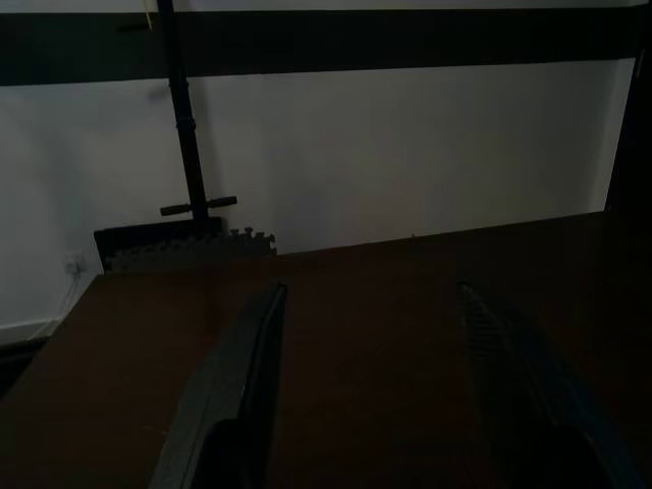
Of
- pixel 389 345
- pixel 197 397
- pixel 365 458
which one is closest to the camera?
pixel 197 397

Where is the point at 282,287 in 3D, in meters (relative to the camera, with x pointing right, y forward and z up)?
(-0.012, 0.106, -0.013)

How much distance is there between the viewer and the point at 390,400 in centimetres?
33.4

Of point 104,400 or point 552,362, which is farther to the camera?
point 104,400

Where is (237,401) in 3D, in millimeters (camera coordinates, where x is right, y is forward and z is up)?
(-16, 68, -27)

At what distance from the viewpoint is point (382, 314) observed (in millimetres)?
464

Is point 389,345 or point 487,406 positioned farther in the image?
point 389,345

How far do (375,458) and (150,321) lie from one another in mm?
317

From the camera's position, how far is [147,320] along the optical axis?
1.588 feet

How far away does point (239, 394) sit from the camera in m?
0.070

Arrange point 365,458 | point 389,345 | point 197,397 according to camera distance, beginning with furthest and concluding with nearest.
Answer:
point 389,345
point 365,458
point 197,397

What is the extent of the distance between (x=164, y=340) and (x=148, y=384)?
0.244 ft

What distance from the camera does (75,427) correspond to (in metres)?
0.327

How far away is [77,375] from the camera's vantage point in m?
0.392

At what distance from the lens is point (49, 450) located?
307 mm

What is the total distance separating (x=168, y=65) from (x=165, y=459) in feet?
4.081

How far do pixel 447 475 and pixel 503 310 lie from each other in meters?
0.226

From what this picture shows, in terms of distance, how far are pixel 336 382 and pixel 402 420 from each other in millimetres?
69

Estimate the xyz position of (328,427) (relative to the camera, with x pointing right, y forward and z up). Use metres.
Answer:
(-0.002, 0.313, -0.143)

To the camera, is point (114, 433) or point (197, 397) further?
point (114, 433)

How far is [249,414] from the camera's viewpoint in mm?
68

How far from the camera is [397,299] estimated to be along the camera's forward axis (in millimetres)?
496

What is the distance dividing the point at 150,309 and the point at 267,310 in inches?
18.71
